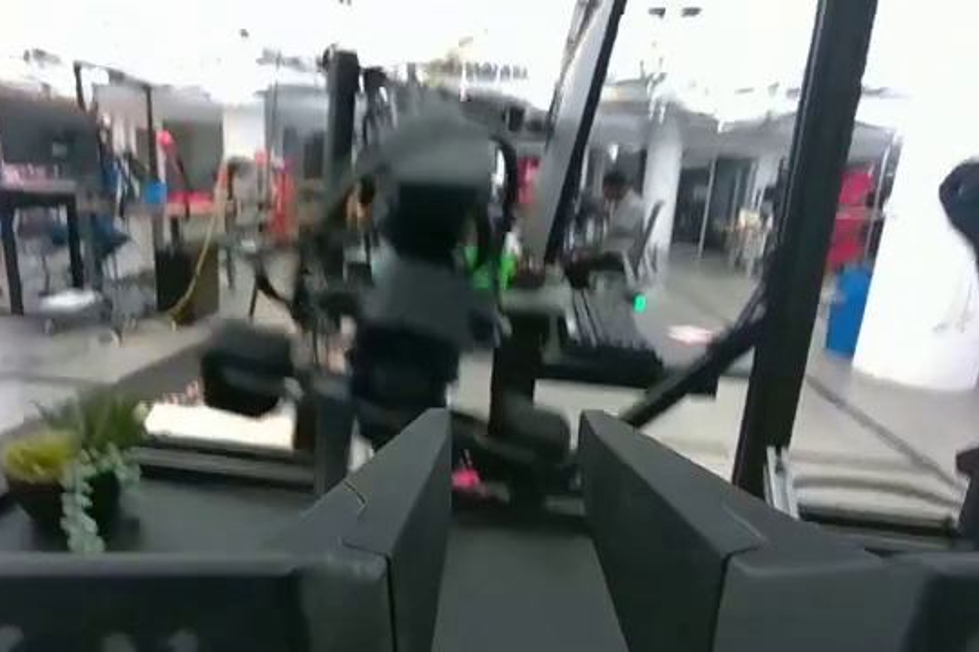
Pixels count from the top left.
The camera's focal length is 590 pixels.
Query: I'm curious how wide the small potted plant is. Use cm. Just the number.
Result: 10.1
